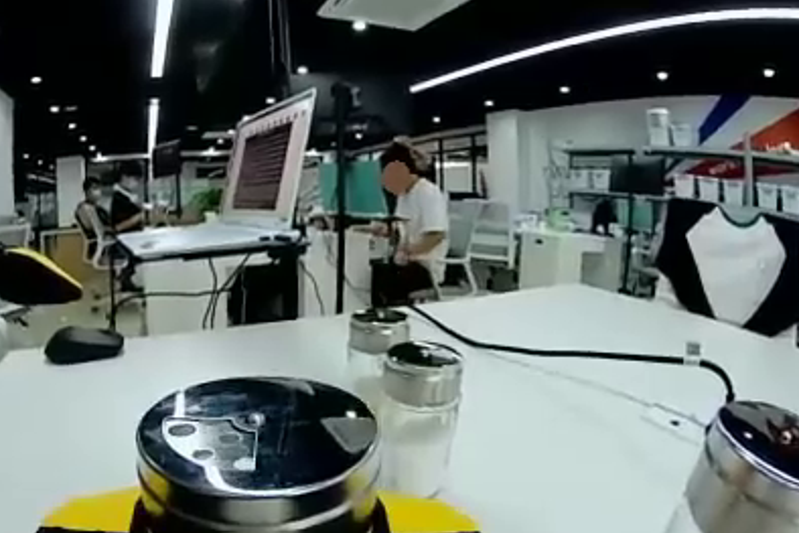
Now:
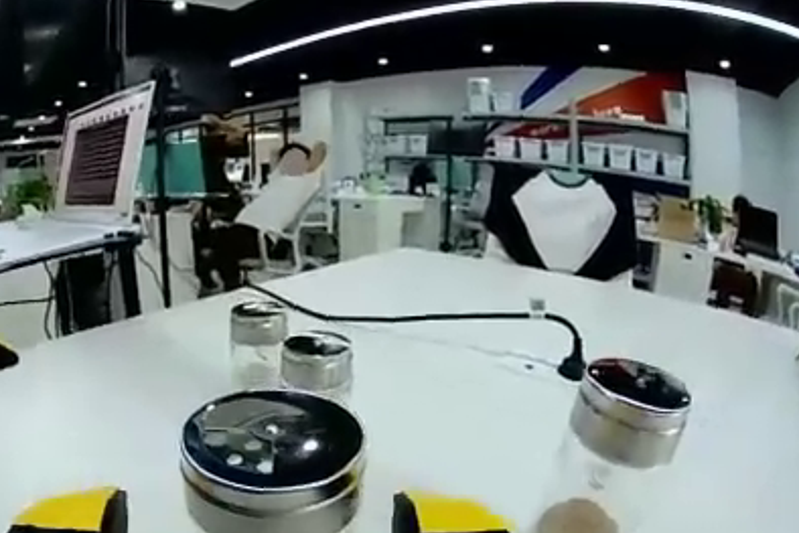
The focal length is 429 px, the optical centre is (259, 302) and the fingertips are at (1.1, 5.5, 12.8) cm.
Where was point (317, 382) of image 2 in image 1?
[416, 396]
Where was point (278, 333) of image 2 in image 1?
[394, 341]
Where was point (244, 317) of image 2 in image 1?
[363, 321]
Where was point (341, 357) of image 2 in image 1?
[447, 371]
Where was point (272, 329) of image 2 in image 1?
[392, 337]
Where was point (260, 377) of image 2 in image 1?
[371, 388]
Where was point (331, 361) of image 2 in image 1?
[435, 374]
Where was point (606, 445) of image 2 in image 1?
[723, 527]
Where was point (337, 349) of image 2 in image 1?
[445, 361]
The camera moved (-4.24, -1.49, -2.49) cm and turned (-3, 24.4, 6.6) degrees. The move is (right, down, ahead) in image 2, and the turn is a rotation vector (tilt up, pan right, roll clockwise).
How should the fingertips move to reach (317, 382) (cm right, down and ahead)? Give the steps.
In image 1: (416, 396)
Lens distortion: too large to triangulate
Estimated depth ≈ 25.0 cm
Right of the camera = (x - centre x) × depth / focal length = (317 - 259) × 25.0 / 429 = 3.4 cm
Down from the camera = (y - centre y) × depth / focal length = (382 - 302) × 25.0 / 429 = 4.7 cm
Offset = (right, down, depth) - fingertips = (3.4, 4.7, 25.0) - (1.1, 5.5, 12.8) = (2.3, -0.8, 12.2) cm
Between the fingers? no
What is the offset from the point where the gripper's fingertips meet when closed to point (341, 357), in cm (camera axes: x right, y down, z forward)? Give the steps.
In image 1: (447, 371)
Lens distortion: too large to triangulate
Estimated depth ≈ 25.1 cm
Right of the camera = (x - centre x) × depth / focal length = (341 - 259) × 25.1 / 429 = 4.8 cm
Down from the camera = (y - centre y) × depth / focal length = (357 - 302) × 25.1 / 429 = 3.2 cm
Offset = (right, down, depth) - fingertips = (4.8, 3.2, 25.1) - (1.1, 5.5, 12.8) = (3.7, -2.3, 12.3) cm
Between the fingers? no
